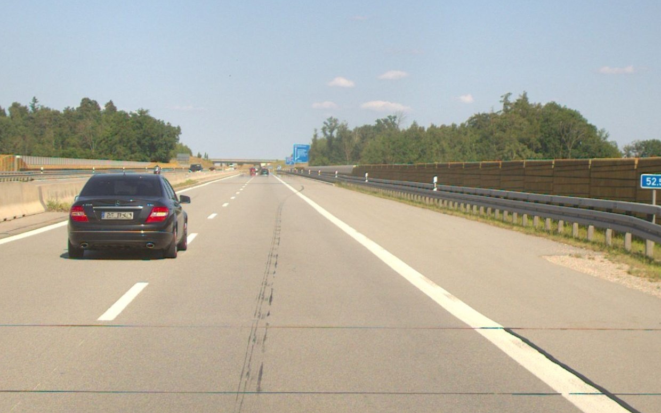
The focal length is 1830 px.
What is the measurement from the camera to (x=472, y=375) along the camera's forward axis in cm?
1326

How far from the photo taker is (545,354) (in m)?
14.8

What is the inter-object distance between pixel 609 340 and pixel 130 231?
39.5 ft

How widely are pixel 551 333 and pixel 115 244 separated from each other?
464 inches

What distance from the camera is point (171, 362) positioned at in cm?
1380

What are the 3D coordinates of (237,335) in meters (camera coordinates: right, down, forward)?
(-0.82, 1.13, 16.07)

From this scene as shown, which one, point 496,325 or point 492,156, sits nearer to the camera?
point 496,325

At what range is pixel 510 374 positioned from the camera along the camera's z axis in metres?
13.4

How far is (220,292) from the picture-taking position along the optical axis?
2124 centimetres

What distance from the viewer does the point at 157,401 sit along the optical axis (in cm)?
1158

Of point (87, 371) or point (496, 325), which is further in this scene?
point (496, 325)

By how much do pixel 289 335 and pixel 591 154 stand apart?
35.1 meters

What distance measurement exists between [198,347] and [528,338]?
9.97 ft

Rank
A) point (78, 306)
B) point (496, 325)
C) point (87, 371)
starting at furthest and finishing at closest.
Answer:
point (78, 306) → point (496, 325) → point (87, 371)

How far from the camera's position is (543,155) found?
59314 millimetres

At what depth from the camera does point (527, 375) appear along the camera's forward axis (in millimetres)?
13223

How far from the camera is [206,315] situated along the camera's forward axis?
18.2m

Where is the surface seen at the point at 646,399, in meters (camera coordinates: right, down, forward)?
(2.05, 1.25, 11.91)

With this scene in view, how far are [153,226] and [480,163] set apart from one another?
51.8 metres

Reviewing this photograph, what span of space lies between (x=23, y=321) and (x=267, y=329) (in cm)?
233

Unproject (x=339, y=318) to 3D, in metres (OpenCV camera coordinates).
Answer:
(0.09, 1.08, 17.81)

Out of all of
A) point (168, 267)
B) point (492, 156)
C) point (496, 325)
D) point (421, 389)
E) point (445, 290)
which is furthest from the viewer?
point (492, 156)

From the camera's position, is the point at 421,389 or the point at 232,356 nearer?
the point at 421,389
